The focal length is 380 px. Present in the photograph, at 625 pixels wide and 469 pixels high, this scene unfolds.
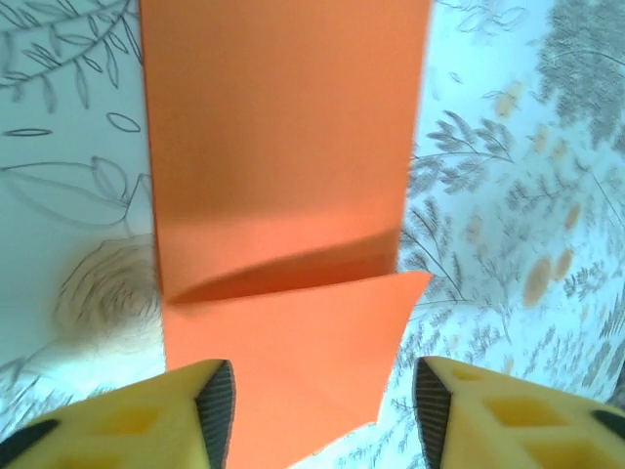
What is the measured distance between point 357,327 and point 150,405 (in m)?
0.10

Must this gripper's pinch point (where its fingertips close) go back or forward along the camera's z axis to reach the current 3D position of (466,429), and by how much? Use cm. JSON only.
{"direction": "back", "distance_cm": 3.1}

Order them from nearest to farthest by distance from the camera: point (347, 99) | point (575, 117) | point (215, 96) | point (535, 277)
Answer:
point (215, 96), point (347, 99), point (575, 117), point (535, 277)

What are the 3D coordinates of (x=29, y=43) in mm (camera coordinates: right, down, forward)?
(-58, -39, 77)

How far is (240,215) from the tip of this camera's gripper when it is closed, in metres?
0.05

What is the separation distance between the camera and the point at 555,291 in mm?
294

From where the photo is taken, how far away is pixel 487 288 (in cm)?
22.4

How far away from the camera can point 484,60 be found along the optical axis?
0.543 feet

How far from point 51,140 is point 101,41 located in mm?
25

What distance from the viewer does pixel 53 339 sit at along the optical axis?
0.308 ft

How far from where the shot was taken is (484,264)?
0.21 metres

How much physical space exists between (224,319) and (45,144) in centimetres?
6.8

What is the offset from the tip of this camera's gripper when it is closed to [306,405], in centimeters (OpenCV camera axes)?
(-0.6, 3.6, 6.2)

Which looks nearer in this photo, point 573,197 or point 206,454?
point 206,454

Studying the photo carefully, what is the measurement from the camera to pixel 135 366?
10.8 centimetres

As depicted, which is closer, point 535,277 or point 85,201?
point 85,201

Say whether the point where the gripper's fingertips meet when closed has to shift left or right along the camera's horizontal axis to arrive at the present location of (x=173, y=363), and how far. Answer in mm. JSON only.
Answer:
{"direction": "left", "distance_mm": 45}

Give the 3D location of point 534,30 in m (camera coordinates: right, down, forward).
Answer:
(0.106, -0.099, 0.182)

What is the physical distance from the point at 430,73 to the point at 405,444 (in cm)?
19.5

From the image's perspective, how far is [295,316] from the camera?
0.455ft

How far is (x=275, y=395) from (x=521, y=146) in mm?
177

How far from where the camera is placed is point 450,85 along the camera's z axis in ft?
0.51

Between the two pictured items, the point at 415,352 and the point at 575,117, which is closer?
the point at 415,352

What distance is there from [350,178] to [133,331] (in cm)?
8.5

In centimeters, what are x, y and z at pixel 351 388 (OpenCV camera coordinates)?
(1.6, 6.8, 16.9)

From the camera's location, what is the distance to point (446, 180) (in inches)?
6.78

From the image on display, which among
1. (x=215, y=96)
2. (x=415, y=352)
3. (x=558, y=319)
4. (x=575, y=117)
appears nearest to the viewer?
(x=215, y=96)
